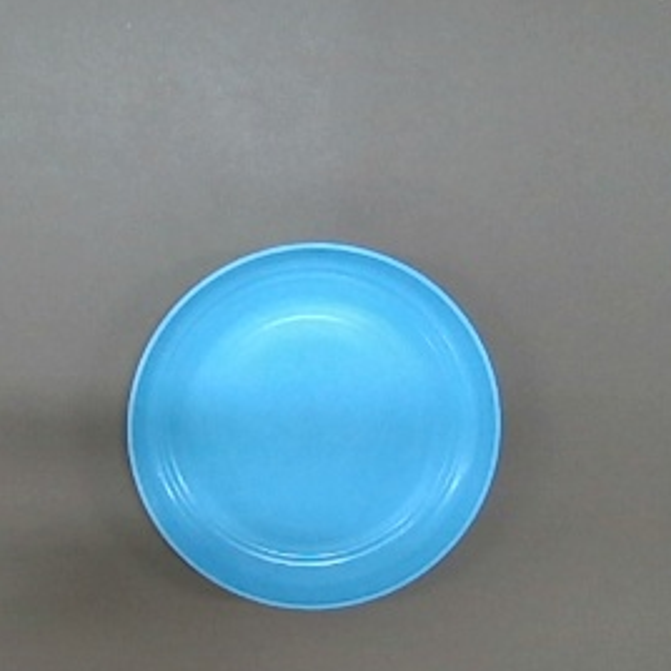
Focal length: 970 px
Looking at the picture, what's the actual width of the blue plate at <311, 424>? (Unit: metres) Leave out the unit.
0.197
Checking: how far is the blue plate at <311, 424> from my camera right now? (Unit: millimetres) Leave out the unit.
533
